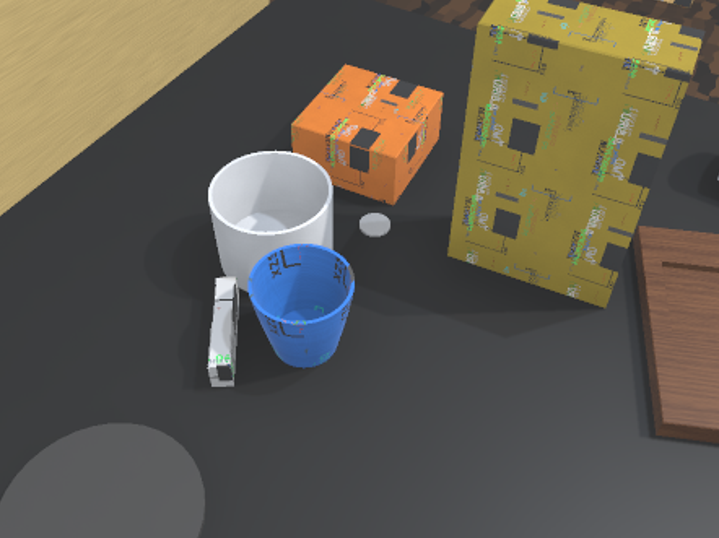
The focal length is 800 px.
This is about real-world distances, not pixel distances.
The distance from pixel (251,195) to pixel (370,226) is 76 millimeters.
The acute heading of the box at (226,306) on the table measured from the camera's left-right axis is 87 deg.
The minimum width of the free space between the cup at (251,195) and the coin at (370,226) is 21 millimeters.
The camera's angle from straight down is 42 deg.
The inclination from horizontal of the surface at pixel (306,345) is 79 deg.
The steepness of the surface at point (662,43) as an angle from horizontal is 0 deg.
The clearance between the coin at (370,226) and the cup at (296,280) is 69 millimeters.
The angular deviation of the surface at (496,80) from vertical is 0 deg.
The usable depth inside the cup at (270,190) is 45 millimeters.
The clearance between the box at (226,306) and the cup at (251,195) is 6 millimeters.
